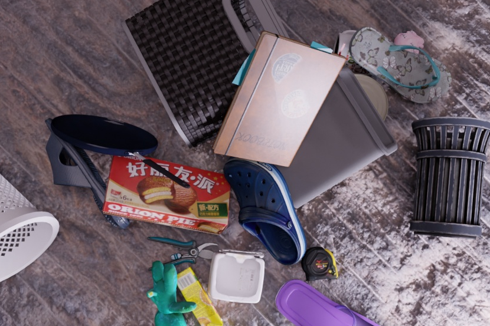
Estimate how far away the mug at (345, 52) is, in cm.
115.1
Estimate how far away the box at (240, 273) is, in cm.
105.8
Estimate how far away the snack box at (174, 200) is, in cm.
105.6
